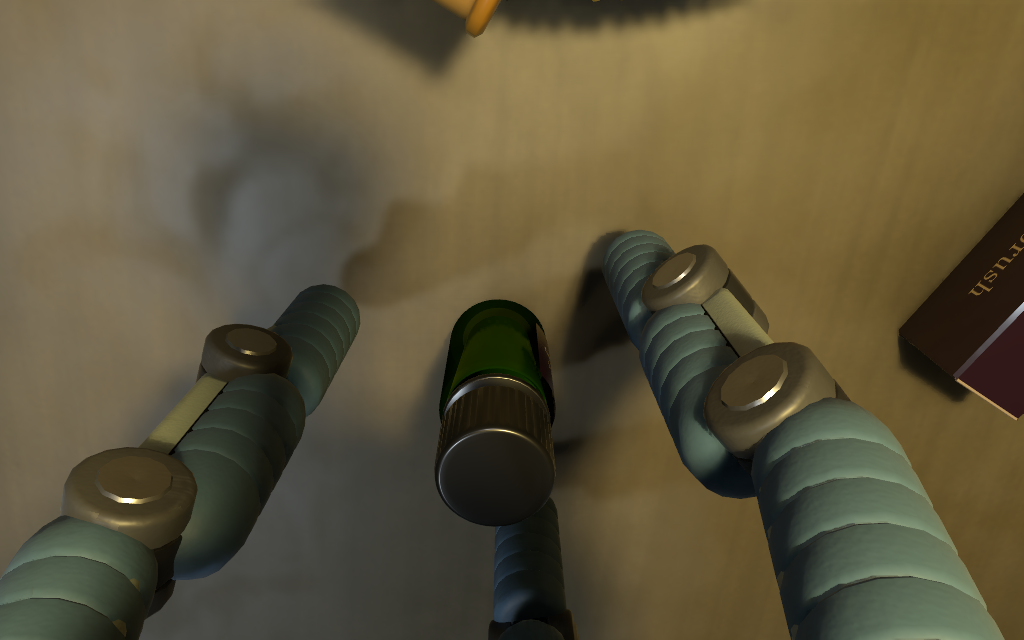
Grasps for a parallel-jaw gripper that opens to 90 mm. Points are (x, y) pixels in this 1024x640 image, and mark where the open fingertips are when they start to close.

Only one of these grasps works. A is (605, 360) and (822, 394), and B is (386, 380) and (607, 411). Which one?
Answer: B

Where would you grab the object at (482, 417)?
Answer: [[391, 392], [604, 396]]

